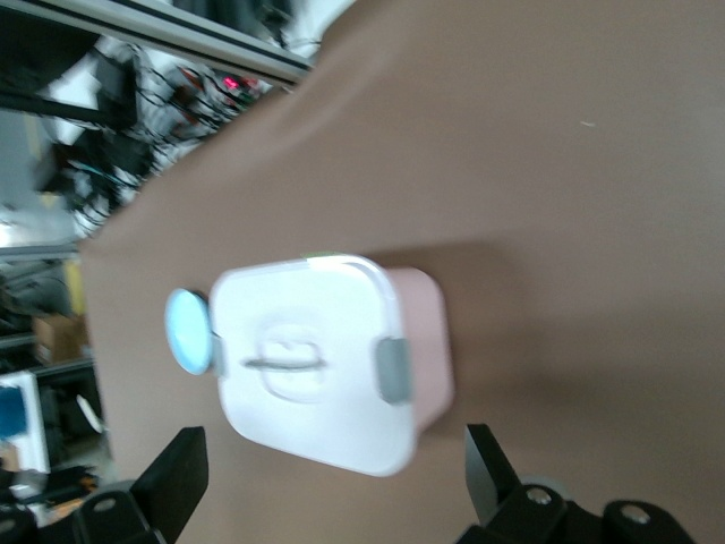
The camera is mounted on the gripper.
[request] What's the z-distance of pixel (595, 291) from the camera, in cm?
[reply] 44.6 centimeters
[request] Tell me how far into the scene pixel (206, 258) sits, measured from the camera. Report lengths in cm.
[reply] 91.2 centimeters
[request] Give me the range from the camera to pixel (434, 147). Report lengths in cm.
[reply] 55.1 centimeters
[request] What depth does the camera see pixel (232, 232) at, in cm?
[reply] 84.4 centimeters
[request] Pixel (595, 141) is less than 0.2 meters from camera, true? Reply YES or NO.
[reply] NO
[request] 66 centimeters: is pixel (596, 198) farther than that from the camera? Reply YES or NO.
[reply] NO
